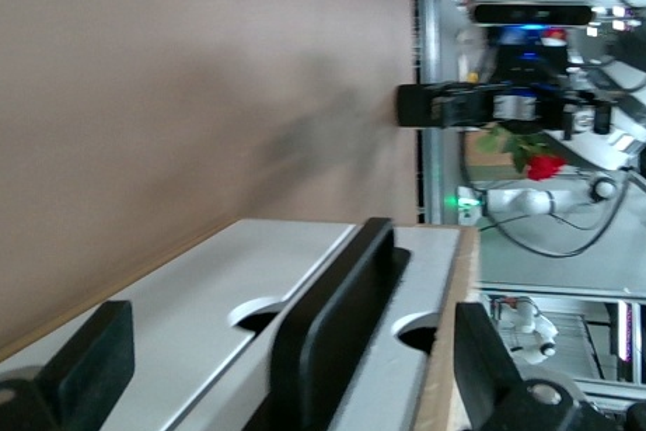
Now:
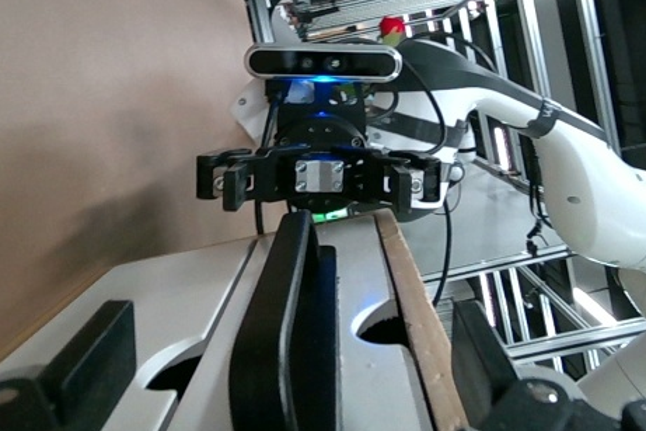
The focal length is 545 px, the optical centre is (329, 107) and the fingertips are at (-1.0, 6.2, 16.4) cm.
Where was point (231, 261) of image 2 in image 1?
[328, 241]
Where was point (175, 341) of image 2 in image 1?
[262, 296]
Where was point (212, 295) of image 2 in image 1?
[300, 267]
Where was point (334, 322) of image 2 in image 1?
[380, 317]
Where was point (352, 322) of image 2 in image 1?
[396, 321]
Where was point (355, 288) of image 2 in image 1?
[411, 294]
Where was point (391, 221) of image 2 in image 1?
[473, 241]
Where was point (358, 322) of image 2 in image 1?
[401, 323]
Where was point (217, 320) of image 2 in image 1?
[298, 289]
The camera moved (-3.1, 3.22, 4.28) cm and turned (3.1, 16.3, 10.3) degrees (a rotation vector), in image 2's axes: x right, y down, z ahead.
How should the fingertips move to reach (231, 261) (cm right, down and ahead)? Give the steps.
Match in image 1: (328, 241)
Lens distortion: small
Without the rotation = (328, 241) rotated by (-3.1, -16.3, -10.3) degrees = (197, 291)
Parallax in x = 197 - 231 = -34 px
Pixels from centre = 197 - 329 = -132 px
Depth = (focal length × move right - pixels from centre × move ahead) / parallax = (545 × (-3.1) - (-132) × 4.28) / (-34) = (-1689.5 - (-564.96)) / (-34) = -1124.54 / (-34) = 33.1 cm
Right of the camera = (x - centre x) × depth / focal length = (231 - 329) × 33.1 / 545 = -6.0 cm
Down from the camera = (y - centre y) × depth / focal length = (261 - 107) × 33.1 / 545 = 9.4 cm
From the fingertips = (right, down, depth) - fingertips = (-6.0, 9.4, 33.1) - (-1.0, 6.2, 16.4) = (-5.0, 3.2, 16.7) cm
Between the fingers? no
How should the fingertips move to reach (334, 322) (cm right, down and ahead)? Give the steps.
Match in image 1: (380, 317)
Lens distortion: small
Without the rotation = (380, 317) rotated by (-3.1, -16.3, -10.3) degrees = (265, 354)
Parallax in x = 265 - 334 = -69 px
Pixels from centre = 265 - 329 = -64 px
Depth = (focal length × move right - pixels from centre × move ahead) / parallax = (545 × (-3.1) - (-64) × 4.28) / (-69) = (-1689.5 - (-273.92)) / (-69) = -1415.58 / (-69) = 20.5 cm
Right of the camera = (x - centre x) × depth / focal length = (334 - 329) × 20.5 / 545 = 0.2 cm
Down from the camera = (y - centre y) × depth / focal length = (322 - 107) × 20.5 / 545 = 8.1 cm
From the fingertips = (right, down, depth) - fingertips = (0.2, 8.1, 20.5) - (-1.0, 6.2, 16.4) = (1.2, 1.9, 4.1) cm
Between the fingers? no
